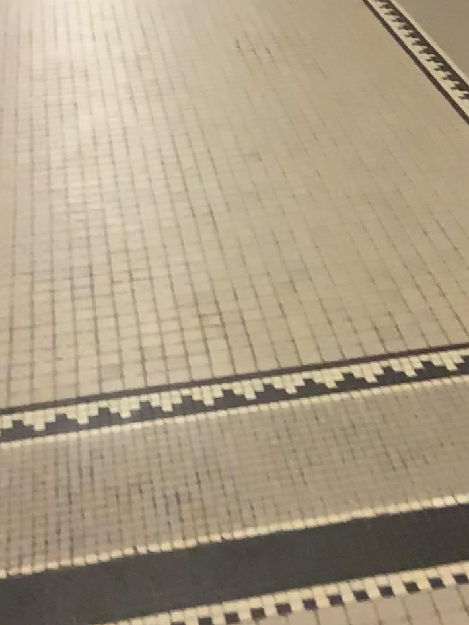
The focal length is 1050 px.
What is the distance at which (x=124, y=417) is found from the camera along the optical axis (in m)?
2.00

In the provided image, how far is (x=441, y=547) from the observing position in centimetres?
168

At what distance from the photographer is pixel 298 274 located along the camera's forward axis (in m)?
2.36

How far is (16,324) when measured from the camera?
226 cm

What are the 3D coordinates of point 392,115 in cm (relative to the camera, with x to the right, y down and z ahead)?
(46, -58, 304)

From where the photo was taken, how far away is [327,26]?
3.68m

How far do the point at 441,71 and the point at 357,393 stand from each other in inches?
64.5

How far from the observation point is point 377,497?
1787mm

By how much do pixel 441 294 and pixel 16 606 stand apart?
1.12 m

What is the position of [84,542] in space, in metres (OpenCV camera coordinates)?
(-0.24, 0.37, 1.74)

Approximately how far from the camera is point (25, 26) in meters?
3.83

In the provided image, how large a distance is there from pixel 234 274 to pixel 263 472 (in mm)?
638

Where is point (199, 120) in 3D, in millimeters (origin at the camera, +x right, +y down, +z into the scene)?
(-104, -565, 3069)

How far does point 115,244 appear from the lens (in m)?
2.51

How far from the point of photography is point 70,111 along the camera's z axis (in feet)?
10.4
